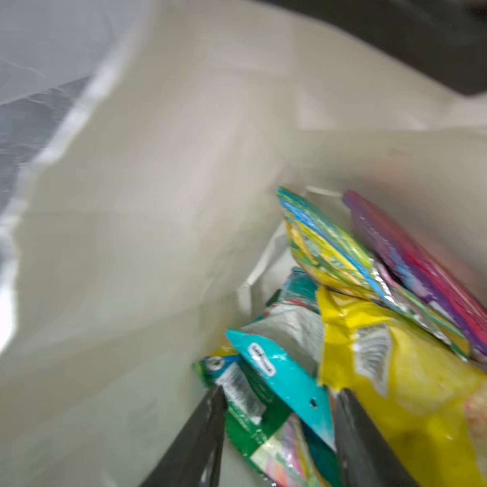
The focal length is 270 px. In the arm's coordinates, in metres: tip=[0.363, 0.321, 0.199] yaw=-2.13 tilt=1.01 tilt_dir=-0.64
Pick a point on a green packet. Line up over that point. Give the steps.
Green packet: pixel (266, 433)
Going straight down, the gripper lands at: (267, 407)
Gap right in the image: about 0.001 m
Gap up in the image: about -0.013 m
Image right, in the arm's axes = (cos(yaw), sin(yaw)) = (cos(-2.13), sin(-2.13)) = (-0.531, -0.848)
Image up, in the arm's axes = (-sin(yaw), cos(yaw)) = (0.848, -0.531)
Move = gap right * image right + gap up * image up = 0.001 * (-0.531, -0.848) + (-0.013) * (0.848, -0.531) = (-0.012, 0.006) m
Target = tip + move = (0.363, 0.321) + (-0.012, 0.006) = (0.351, 0.327) m
Distance to move = sqrt((-0.012)^2 + 0.006^2) = 0.013 m
Lined up before the move (within 0.02 m)? 0.013 < 0.02, so yes
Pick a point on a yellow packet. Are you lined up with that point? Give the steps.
Yellow packet: pixel (441, 411)
Going straight down, the gripper lands at: (267, 407)
Gap right in the image: about 0.068 m
Gap up in the image: about -0.002 m
Image right, in the arm's axes = (cos(yaw), sin(yaw)) = (cos(-2.13), sin(-2.13)) = (-0.531, -0.848)
Image up, in the arm's axes = (-sin(yaw), cos(yaw)) = (0.848, -0.531)
Move = gap right * image right + gap up * image up = 0.068 * (-0.531, -0.848) + (-0.002) * (0.848, -0.531) = (-0.038, -0.057) m
Target = tip + move = (0.363, 0.321) + (-0.038, -0.057) = (0.325, 0.264) m
Distance to move = sqrt((-0.038)^2 + (-0.057)^2) = 0.069 m
Lined up (within 0.02 m)? 0.069 >= 0.02, so no
